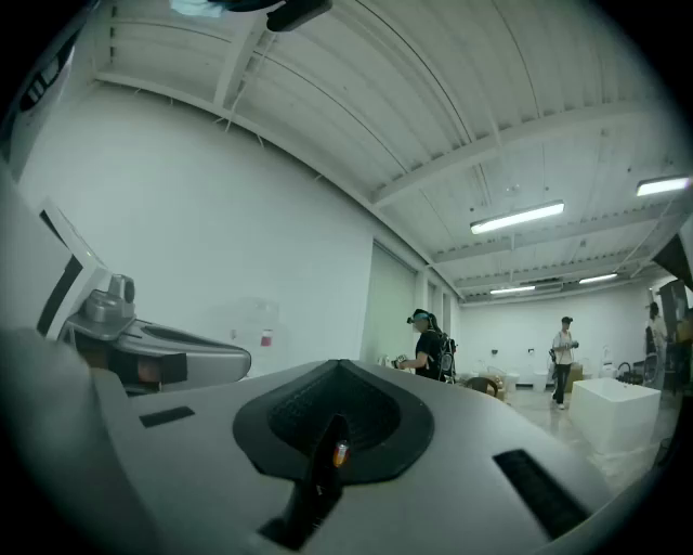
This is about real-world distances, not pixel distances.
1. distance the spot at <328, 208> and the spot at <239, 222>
Around 0.88 m.
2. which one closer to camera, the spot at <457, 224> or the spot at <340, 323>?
The spot at <340, 323>.
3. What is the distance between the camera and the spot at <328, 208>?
Around 1.60 m.
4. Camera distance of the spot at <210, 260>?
Around 0.88 m.
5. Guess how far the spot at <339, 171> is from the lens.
Around 1.50 m.
